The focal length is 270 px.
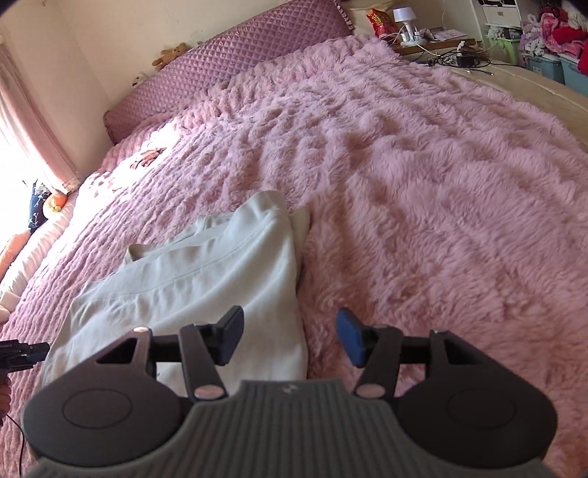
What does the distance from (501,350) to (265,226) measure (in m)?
0.25

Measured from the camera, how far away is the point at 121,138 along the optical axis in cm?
181.5

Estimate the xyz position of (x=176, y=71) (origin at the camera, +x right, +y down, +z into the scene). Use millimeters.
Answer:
(-824, -1254, 1548)

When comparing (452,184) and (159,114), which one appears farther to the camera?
(159,114)

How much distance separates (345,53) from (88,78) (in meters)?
2.15

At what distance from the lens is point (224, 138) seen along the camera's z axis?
2.651ft

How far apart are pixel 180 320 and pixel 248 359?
8.7cm

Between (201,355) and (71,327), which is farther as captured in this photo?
(71,327)

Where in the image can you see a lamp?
(402, 18)

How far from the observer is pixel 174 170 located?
831 mm

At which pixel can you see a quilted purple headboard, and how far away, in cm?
[239, 62], 148.5 cm

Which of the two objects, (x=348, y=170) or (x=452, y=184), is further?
(x=348, y=170)

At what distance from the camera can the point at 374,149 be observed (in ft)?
1.14

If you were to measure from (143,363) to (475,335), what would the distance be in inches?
6.65

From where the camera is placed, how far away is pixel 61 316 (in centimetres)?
43.7

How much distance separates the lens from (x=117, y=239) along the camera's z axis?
1.915ft

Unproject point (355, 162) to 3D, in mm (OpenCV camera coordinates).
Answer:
(86, -113, 347)

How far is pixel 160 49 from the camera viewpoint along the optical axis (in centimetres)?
158.1

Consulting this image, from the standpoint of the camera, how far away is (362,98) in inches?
21.88
